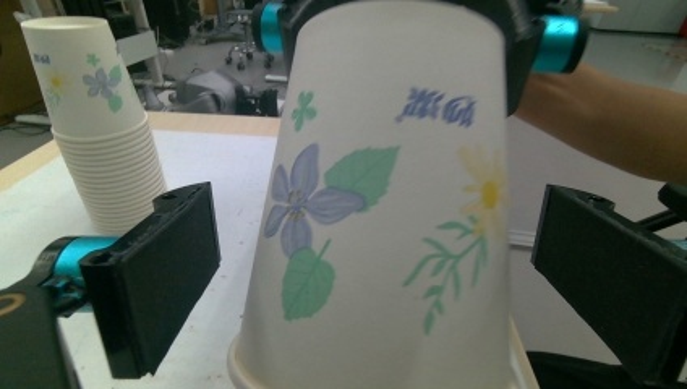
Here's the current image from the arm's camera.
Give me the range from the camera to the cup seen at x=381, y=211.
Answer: 7.4 centimeters
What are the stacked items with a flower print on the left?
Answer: Paper cups
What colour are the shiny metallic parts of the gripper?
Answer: They are turquoise blue.
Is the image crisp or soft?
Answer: Soft
